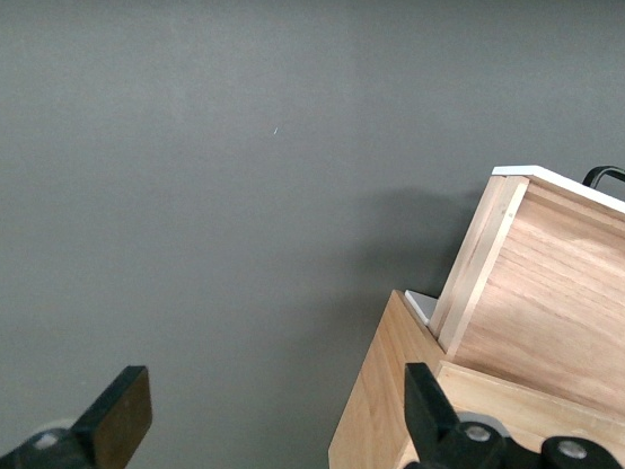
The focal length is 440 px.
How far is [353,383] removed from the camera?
609 millimetres

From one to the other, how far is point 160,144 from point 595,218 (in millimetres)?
486

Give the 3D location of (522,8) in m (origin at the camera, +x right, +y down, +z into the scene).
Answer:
(0.250, -0.269, 0.515)

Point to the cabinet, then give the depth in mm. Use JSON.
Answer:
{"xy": [394, 405], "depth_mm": 448}

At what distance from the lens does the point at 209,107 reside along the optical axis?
0.53m

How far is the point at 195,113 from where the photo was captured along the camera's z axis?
0.53m

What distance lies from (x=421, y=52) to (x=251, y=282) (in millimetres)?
358

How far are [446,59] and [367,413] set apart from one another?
0.43m

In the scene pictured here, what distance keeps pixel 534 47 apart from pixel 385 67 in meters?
0.18

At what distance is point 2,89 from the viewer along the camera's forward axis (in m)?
0.52

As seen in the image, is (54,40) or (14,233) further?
(14,233)

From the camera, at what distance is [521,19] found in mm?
518

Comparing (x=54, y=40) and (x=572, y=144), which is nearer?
(x=54, y=40)

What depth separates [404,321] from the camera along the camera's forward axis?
50.1cm

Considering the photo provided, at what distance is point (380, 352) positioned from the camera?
21.48 inches

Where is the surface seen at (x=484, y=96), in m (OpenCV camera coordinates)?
(0.211, -0.170, 0.535)

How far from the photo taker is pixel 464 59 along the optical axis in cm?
52.6
